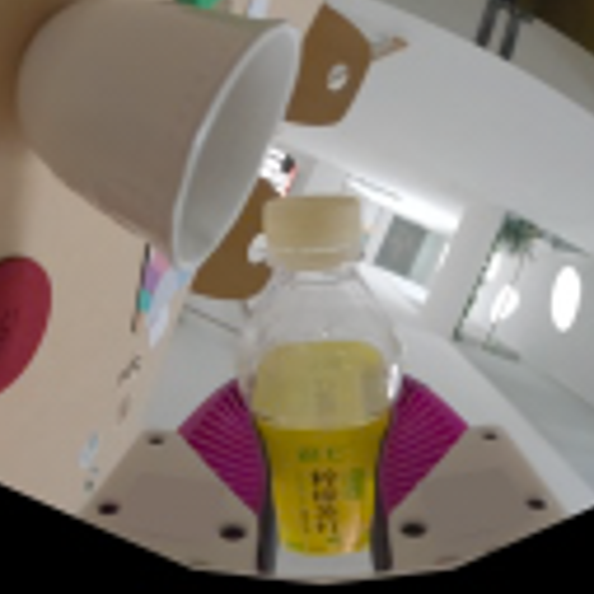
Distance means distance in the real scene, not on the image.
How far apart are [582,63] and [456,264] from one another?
179.00 inches

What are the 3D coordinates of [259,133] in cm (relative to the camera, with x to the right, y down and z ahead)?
(-1.5, -6.1, 14.6)

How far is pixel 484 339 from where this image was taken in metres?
7.464

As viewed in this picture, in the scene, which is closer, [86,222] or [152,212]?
[152,212]

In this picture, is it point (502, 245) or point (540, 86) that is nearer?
point (540, 86)

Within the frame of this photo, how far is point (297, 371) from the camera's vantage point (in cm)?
12.3

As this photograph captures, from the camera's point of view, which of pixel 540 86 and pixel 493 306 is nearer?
pixel 540 86

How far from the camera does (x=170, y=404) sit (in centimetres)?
261.1

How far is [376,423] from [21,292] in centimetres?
20.1

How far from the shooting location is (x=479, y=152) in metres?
4.730

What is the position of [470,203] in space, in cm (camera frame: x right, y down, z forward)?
(309.8, -158.8, 673.5)

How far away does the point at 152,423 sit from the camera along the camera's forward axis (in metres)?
2.337

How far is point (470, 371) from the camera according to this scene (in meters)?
5.851

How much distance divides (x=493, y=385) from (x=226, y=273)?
5.580 metres

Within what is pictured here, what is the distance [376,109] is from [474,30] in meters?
2.191

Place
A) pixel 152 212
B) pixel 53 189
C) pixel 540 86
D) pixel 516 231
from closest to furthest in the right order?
1. pixel 152 212
2. pixel 53 189
3. pixel 540 86
4. pixel 516 231

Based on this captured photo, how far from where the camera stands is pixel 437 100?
3.992 m

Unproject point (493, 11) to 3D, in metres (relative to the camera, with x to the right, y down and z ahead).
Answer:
(1.781, -2.494, 2.705)

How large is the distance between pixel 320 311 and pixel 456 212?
7449 mm

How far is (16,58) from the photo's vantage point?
11.6 centimetres

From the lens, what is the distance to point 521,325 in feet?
23.855

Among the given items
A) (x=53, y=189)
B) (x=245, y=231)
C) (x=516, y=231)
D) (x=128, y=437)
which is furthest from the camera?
(x=516, y=231)

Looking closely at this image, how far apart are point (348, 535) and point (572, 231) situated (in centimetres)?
717.7
